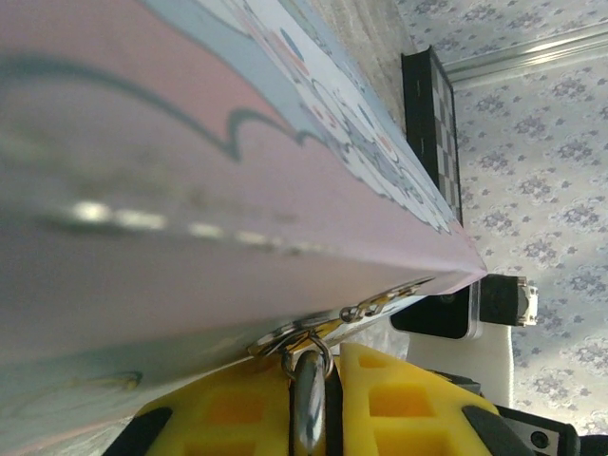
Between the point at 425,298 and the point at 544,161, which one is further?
the point at 544,161

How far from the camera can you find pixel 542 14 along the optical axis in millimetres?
605

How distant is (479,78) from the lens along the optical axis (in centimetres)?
73.2

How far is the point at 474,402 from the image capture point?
6.4 centimetres

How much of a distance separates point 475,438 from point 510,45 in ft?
2.66

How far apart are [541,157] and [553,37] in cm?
21.0

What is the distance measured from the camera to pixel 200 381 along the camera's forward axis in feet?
0.24

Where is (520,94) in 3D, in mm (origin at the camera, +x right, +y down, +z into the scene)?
(402, -255, 701)

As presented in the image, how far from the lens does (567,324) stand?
0.62 meters

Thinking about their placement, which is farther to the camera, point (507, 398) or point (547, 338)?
point (547, 338)

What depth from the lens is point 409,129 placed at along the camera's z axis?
0.52m

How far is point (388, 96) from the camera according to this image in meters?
0.47

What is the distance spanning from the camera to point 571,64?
663mm

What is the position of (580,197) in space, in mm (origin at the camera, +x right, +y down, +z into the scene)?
(469, -54, 634)

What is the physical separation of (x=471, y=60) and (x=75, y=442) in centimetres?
82.2

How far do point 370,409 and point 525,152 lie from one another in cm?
75.6

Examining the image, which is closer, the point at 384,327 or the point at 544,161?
the point at 384,327
